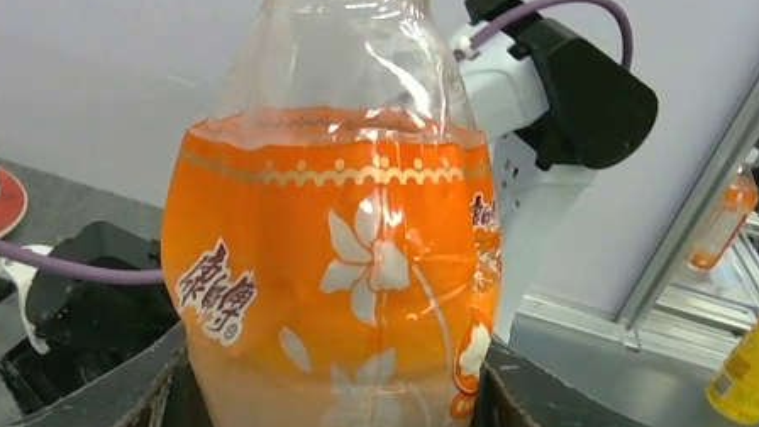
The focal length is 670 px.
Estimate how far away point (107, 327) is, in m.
0.383
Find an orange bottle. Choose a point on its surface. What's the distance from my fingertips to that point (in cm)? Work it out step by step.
Where the fingertips would meet: at (332, 310), depth: about 14.9 cm
Orange bottle: at (746, 192), depth: about 100.5 cm
Forward = object depth - fingertip depth = 100.5 - 14.9 = 85.6 cm
Right of the fingertips: about 62.3 cm
Down from the fingertips: about -7.3 cm
Total distance = sqrt(forward^2 + right^2 + down^2) = sqrt(85.6^2 + 62.3^2 + (-7.3)^2) = 106.1 cm
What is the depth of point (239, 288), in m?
0.088
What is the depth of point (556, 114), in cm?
41.2
